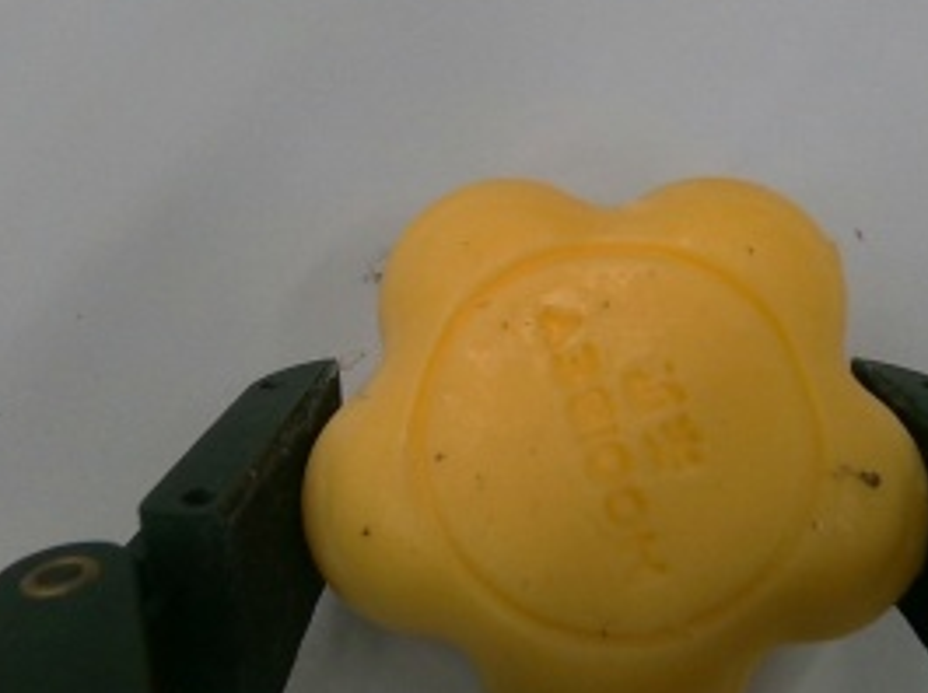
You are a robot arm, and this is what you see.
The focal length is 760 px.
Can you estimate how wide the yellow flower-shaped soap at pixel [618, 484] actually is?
~5.2 cm
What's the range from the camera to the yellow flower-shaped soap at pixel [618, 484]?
~6.2 cm
